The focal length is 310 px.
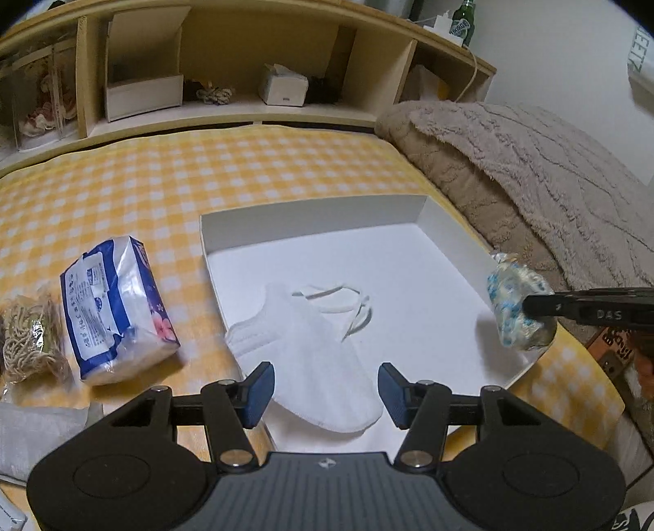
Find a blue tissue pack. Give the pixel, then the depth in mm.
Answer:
[115, 302], 202 mm

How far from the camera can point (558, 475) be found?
42 millimetres

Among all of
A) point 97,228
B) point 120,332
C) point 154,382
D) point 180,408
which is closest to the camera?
point 180,408

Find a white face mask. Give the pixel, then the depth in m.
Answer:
(311, 351), 0.236 m

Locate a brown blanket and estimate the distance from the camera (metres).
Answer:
(531,163), 0.392 metres

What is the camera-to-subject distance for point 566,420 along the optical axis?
0.254m

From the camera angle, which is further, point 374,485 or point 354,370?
point 354,370

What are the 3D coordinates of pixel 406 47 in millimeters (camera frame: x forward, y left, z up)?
(523, -189, 593)

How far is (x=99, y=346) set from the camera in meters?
0.182

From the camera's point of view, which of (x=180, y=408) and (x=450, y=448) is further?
(x=450, y=448)

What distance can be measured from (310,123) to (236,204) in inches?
14.80

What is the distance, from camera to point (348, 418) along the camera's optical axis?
212mm

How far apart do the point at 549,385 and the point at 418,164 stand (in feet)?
1.607

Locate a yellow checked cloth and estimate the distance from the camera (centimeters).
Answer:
(245, 163), 43.0 centimeters

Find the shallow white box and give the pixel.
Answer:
(311, 213)

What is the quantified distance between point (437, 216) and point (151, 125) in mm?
525

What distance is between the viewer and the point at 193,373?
22.7 centimetres

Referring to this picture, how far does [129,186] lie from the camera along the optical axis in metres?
0.340

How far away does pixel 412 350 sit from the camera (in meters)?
0.283

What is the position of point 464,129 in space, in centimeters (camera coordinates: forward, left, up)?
(46.1, -25.5, 31.2)

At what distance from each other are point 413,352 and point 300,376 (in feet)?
0.405

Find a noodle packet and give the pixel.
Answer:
(29,339)

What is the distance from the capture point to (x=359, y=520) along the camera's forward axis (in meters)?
0.043
